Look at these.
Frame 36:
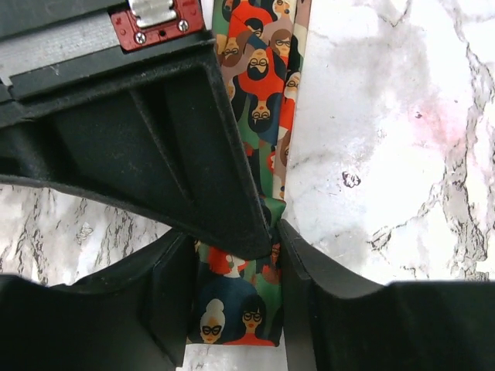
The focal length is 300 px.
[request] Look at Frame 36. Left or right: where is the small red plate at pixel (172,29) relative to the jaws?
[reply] left
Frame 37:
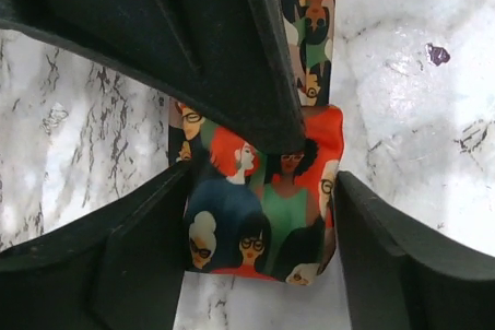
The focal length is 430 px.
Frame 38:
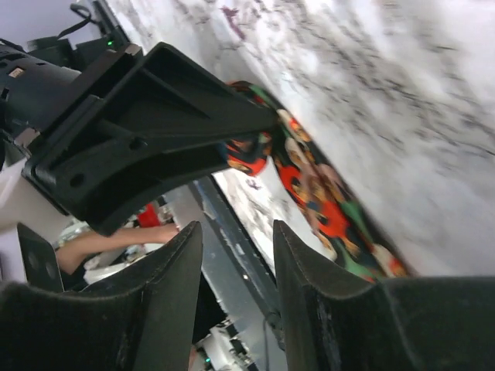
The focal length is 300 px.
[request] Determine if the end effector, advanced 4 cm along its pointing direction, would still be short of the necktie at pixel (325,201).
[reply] No.
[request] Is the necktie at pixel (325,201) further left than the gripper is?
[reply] No.
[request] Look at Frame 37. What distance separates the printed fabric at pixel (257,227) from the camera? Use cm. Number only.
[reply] 12.4
